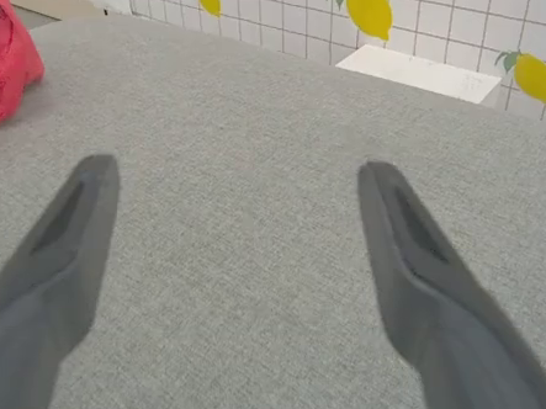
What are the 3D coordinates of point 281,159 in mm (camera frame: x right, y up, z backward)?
(4, 23, -306)

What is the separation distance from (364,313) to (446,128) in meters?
0.14

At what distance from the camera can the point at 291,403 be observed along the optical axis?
0.20 m

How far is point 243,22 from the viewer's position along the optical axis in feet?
3.34

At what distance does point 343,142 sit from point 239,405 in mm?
159

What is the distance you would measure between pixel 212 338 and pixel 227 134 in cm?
13.5

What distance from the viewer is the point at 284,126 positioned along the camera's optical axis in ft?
1.09

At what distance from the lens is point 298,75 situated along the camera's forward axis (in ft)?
1.28

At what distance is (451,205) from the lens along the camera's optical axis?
276 millimetres

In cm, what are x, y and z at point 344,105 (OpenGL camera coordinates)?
(4.1, 5.8, -35.3)

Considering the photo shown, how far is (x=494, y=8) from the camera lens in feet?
2.51

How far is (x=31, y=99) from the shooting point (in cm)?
37.1

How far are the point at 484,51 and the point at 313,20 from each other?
0.873ft

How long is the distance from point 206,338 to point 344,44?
77.4cm

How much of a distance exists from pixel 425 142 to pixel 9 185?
0.21m

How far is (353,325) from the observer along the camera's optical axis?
8.83 inches

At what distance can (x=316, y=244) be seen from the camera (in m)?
0.26

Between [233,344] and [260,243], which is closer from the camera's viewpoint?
[233,344]

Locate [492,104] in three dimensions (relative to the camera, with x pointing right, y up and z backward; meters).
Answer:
(0.279, 0.129, -0.794)
